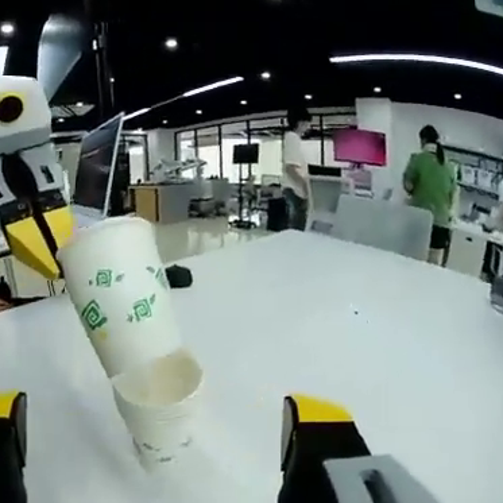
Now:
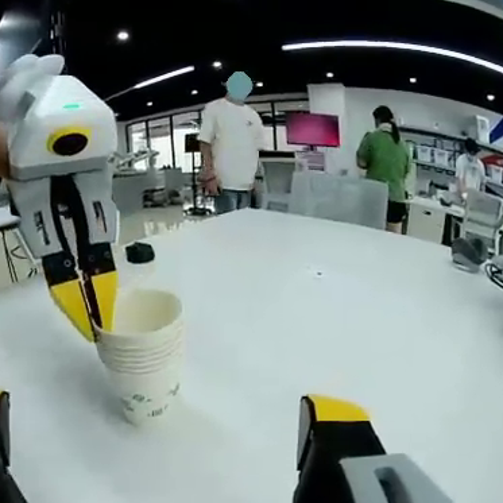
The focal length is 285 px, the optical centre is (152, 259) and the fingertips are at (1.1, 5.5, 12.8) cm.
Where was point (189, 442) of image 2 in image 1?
[194, 485]
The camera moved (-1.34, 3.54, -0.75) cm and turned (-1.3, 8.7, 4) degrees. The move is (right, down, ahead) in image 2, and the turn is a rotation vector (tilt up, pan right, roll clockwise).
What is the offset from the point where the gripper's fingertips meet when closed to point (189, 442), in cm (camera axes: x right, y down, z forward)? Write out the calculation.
Same point in image 1: (194, 485)
Lens distortion: too large to triangulate
Depth ≈ 21.3 cm
Right of the camera ≈ 3.3 cm
Down from the camera ≈ 16.2 cm
From the fingertips = (right, down, depth) − fingertips = (3.3, 16.2, 21.3) − (1.1, 5.5, 12.8) = (2.2, 10.7, 8.5) cm
Between the fingers? no
